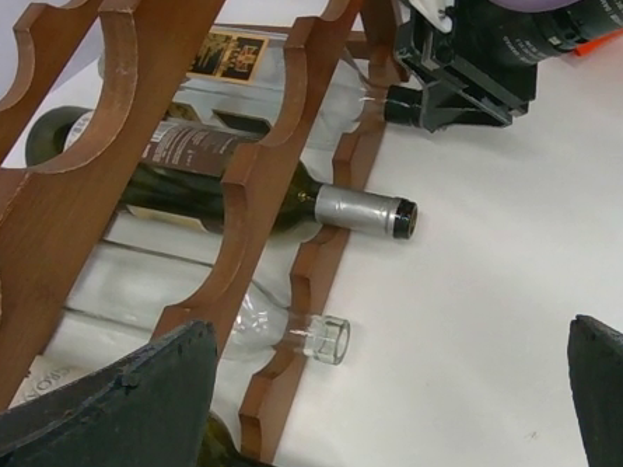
Query: Give the lateral move that would center the gripper on the reddish-brown wooden wine rack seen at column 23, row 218.
Result: 11.5 cm left
Query: How deep is the reddish-brown wooden wine rack relative to the fingertips, in the gripper's pointing direction?
Result: 4.9 cm
Query: To center the gripper on the wine bottle seen at column 175, row 185, go left or right?
Result: Left
Query: What is the forward (approach-axis) distance from the jaw tips to the wine bottle seen at column 175, row 185?
Result: 22.6 cm
